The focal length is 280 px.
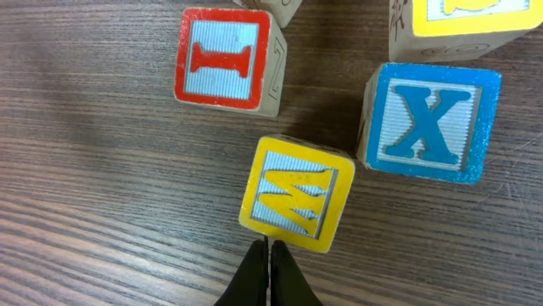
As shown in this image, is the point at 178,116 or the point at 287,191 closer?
the point at 287,191

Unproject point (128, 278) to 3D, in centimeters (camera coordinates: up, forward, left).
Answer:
(-6.3, 13.6, 7.0)

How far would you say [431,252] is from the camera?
104 millimetres

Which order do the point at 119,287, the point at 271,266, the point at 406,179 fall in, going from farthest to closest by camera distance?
the point at 119,287 > the point at 406,179 > the point at 271,266

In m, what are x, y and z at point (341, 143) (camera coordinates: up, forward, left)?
(0.004, 0.108, -0.028)

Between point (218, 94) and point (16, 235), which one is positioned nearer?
point (218, 94)

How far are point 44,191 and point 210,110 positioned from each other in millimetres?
104

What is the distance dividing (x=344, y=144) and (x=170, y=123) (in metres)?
0.08

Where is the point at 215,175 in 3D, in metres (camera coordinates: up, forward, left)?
(-0.010, 0.121, 0.023)

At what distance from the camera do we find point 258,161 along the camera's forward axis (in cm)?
8.5

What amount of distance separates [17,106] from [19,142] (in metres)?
0.02

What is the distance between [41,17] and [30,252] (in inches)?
4.87

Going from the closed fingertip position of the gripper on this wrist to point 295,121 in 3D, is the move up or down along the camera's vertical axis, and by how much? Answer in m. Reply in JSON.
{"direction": "up", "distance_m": 0.047}

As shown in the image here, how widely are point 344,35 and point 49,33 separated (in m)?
0.14

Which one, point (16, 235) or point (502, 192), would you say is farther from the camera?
point (16, 235)

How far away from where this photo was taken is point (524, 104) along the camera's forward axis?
0.09 meters

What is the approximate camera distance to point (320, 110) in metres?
0.11

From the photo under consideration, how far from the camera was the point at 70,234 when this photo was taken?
14.2cm

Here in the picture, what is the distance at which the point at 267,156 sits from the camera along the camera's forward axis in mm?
84

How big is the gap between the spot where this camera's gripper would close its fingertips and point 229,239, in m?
0.03

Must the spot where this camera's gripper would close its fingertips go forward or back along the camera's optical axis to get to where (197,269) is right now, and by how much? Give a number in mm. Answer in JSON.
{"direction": "forward", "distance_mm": 32}

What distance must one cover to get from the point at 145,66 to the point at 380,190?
11.4 centimetres

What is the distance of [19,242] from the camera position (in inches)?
5.94

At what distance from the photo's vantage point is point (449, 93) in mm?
71

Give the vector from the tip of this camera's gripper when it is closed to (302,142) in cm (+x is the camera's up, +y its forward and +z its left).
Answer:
(3.8, 0.3, -1.2)

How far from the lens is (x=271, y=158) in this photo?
0.275ft

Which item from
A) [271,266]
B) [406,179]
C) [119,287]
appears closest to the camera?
[271,266]
